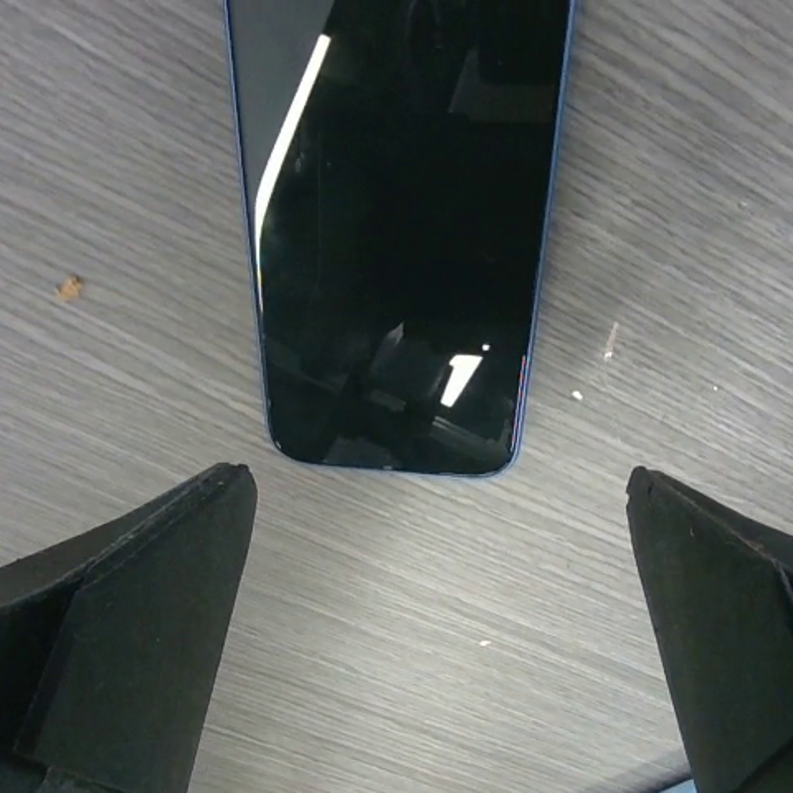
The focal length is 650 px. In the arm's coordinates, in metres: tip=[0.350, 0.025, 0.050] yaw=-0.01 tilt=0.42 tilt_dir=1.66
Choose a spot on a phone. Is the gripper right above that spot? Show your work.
Phone: at (398, 119)
Spot straight below the gripper: (445, 420)
Gap right in the picture ~ -0.010 m
Gap up in the picture ~ 0.075 m
Picture right, in the arm's axes = (cos(yaw), sin(yaw)) = (cos(-0.01), sin(-0.01)) = (1.000, -0.010)
Picture up, in the arm's axes = (-sin(yaw), cos(yaw)) = (0.010, 1.000)
Move = gap right * picture right + gap up * picture up = -0.010 * (1.000, -0.010) + 0.075 * (0.010, 1.000) = (-0.009, 0.075) m
Target = tip + move = (0.350, 0.025) + (-0.009, 0.075) = (0.341, 0.100) m
Length of the move = sqrt((-0.009)**2 + 0.075**2) = 0.076 m
Lined up (within 0.02 m)? 0.076 >= 0.02, so no
